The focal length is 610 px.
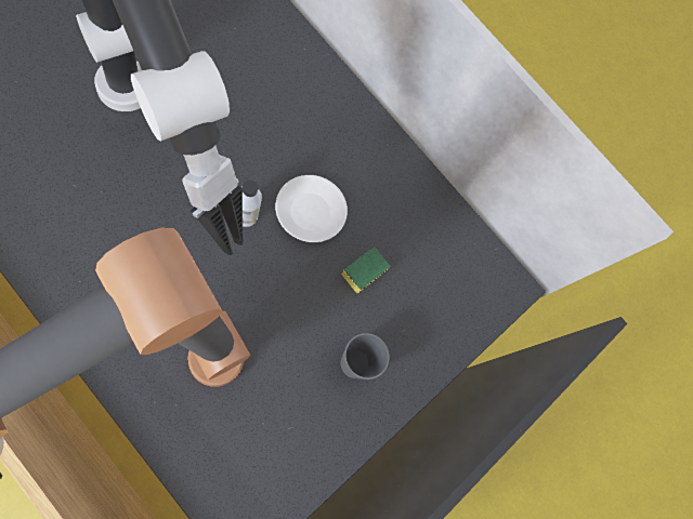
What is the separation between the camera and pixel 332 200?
1.336 m

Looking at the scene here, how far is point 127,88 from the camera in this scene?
1267 mm

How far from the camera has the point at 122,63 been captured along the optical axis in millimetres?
1187

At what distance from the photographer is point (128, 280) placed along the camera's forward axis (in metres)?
0.520

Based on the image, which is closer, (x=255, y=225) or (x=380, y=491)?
(x=255, y=225)

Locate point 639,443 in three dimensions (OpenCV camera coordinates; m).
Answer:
(1.031, 0.650, 2.136)

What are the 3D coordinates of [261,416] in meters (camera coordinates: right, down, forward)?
(-0.165, 0.306, 1.178)

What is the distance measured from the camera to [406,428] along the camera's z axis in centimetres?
186.7

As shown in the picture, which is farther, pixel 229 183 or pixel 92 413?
pixel 92 413

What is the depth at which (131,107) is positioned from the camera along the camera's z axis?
1295 millimetres

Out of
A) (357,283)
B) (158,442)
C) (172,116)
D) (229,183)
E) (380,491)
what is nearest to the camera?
(172,116)

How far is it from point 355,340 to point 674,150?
204.7 cm

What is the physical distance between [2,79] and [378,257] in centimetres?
87.2

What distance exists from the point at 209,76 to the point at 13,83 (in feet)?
2.476

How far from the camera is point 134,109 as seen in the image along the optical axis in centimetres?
130.8

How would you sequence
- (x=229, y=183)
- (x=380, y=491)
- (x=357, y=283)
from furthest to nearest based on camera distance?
(x=380, y=491) → (x=357, y=283) → (x=229, y=183)

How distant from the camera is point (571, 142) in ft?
3.552

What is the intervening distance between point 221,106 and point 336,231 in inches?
22.04

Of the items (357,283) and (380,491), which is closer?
(357,283)

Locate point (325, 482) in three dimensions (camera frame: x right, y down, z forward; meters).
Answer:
(-0.041, 0.429, 1.166)

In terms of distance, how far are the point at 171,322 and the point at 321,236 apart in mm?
799

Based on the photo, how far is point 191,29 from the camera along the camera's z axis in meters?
1.402

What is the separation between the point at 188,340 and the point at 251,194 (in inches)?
20.26
